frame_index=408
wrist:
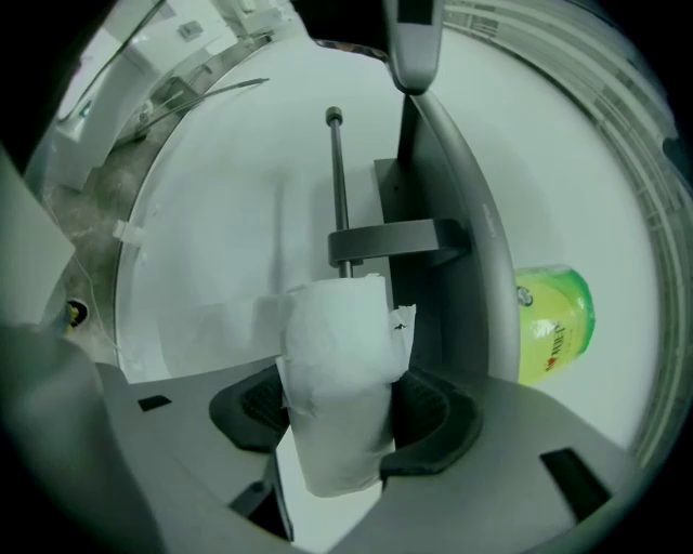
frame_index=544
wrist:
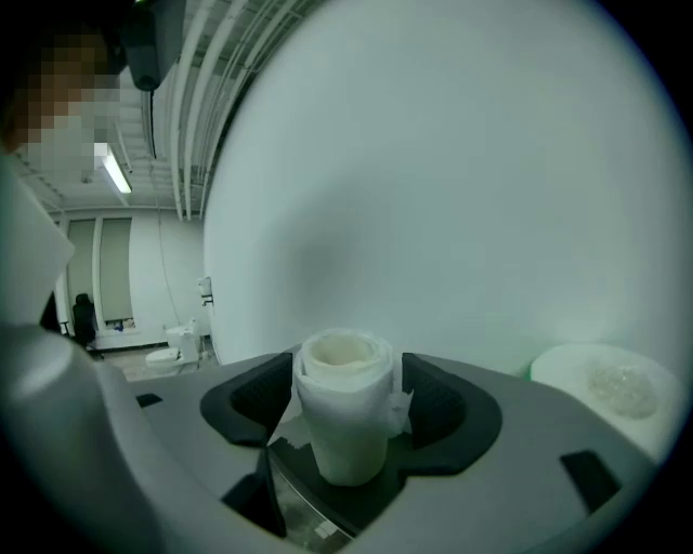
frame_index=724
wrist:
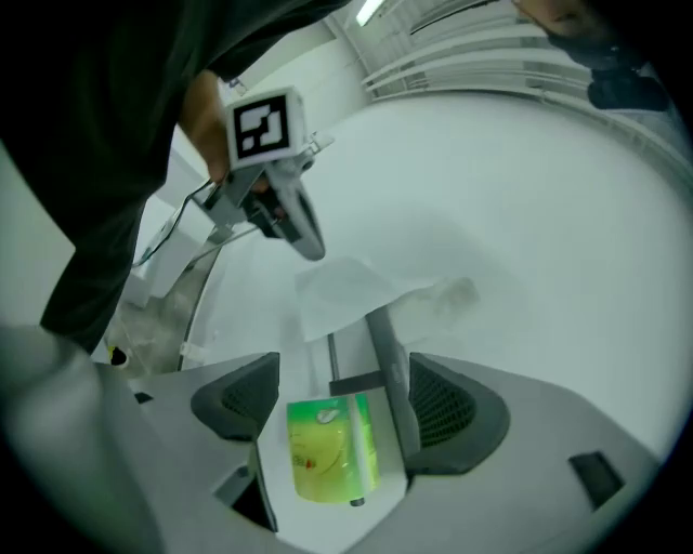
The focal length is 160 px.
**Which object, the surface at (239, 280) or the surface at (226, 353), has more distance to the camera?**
surface at (239, 280)

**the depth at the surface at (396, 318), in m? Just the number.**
0.246

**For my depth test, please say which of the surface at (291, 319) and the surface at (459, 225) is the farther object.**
surface at (291, 319)

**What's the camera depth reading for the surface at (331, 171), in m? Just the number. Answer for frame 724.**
0.771

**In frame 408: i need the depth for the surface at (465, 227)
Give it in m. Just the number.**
0.073

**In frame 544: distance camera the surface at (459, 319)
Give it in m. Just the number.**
0.089

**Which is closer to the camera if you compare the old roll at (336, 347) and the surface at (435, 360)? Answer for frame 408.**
old roll at (336, 347)

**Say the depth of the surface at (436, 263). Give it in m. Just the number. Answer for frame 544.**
0.098

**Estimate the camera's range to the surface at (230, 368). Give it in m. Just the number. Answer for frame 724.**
0.059

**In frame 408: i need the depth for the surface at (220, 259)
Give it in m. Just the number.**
0.197

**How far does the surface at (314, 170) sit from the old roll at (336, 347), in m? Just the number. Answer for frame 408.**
0.216

